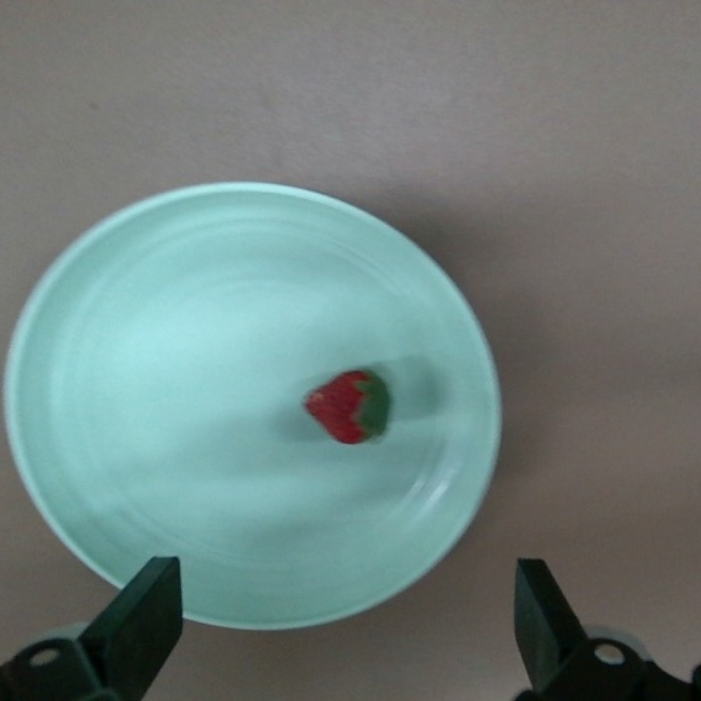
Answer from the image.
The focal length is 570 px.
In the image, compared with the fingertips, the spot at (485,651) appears lower.
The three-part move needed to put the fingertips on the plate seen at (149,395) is 9.3 cm left, 3.8 cm up and 8.6 cm forward.
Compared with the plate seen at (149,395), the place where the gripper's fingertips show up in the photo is lower.
